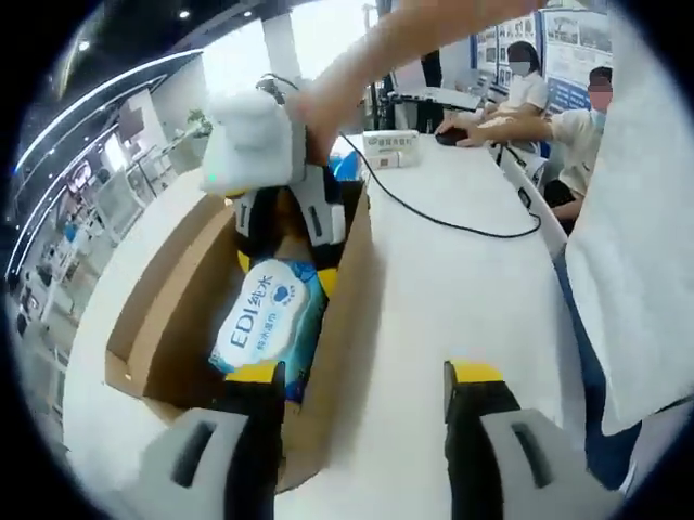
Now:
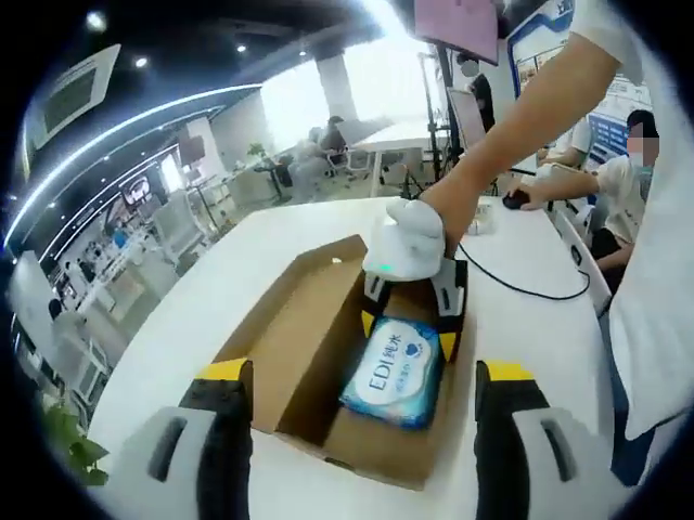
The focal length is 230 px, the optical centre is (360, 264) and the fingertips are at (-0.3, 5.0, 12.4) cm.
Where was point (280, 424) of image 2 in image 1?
[147, 388]
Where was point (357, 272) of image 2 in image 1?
[235, 210]
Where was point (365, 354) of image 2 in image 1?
[235, 305]
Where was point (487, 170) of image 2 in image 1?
[372, 67]
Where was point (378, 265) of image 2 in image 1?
[207, 181]
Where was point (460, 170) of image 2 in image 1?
[336, 66]
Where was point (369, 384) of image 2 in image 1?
[230, 340]
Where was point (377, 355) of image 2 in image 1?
[243, 304]
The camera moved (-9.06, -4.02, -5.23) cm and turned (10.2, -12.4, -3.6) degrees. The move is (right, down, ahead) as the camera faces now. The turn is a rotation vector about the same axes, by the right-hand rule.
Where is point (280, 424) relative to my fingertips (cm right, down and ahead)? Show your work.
Match in image 1: (147, 388)
Lens distortion: too large to triangulate
Estimated depth ≈ 18.2 cm
Right of the camera ≈ -8.1 cm
Down from the camera ≈ 16.2 cm
Offset = (right, down, depth) - fingertips = (-8.1, 16.2, 18.2) - (-0.3, 5.0, 12.4) = (-7.8, 11.2, 5.8) cm
Would closing now pinch that exact spot? no
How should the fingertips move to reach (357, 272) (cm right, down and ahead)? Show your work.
Match in image 1: (235, 210)
Lens distortion: too large to triangulate
Estimated depth ≈ 34.3 cm
Right of the camera = (x - centre x) * depth / focal length = (357 - 360) * 34.3 / 230 = -0.4 cm
Down from the camera = (y - centre y) * depth / focal length = (272 - 264) * 34.3 / 230 = 1.2 cm
Offset = (right, down, depth) - fingertips = (-0.4, 1.2, 34.3) - (-0.3, 5.0, 12.4) = (-0.1, -3.8, 21.9) cm
Would closing now pinch that exact spot? no
